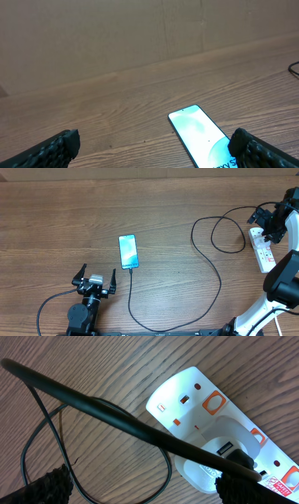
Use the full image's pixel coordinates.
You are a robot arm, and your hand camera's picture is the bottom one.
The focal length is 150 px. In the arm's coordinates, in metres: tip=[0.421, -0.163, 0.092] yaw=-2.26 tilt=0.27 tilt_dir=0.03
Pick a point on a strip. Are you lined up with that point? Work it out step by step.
Strip: pixel (187, 392)
Spot straight below the gripper: (162, 430)
Error right in the image: about 0.025 m
Error up in the image: about 0.048 m
Image right, in the arm's axes = (cos(yaw), sin(yaw)) = (cos(-2.26), sin(-2.26)) = (-0.636, -0.772)
Image up, in the arm's axes = (-sin(yaw), cos(yaw)) = (0.772, -0.636)
Move = error right * image right + error up * image up = 0.025 * (-0.636, -0.772) + 0.048 * (0.772, -0.636) = (0.021, -0.050) m
New position = tip + move = (0.421, -0.163) + (0.021, -0.050) = (0.442, -0.213) m
Distance to move = sqrt(0.021^2 + (-0.050)^2) = 0.054 m
Lined up (within 0.02 m)? 0.054 >= 0.02, so no
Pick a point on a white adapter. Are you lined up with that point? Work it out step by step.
White adapter: pixel (214, 446)
Spot straight below the gripper: (162, 430)
Error right in the image: about 0.048 m
Error up in the image: about 0.007 m, ignoring height (the point only appears below the landing spot because of the viewpoint)
Image right, in the arm's axes = (cos(yaw), sin(yaw)) = (cos(-2.26), sin(-2.26)) = (-0.636, -0.772)
Image up, in the arm's axes = (-sin(yaw), cos(yaw)) = (0.772, -0.636)
Move = error right * image right + error up * image up = 0.048 * (-0.636, -0.772) + 0.007 * (0.772, -0.636) = (-0.025, -0.042) m
New position = tip + move = (0.421, -0.163) + (-0.025, -0.042) = (0.396, -0.205) m
Distance to move = sqrt((-0.025)^2 + (-0.042)^2) = 0.049 m
Lined up (within 0.02 m)? 0.049 >= 0.02, so no
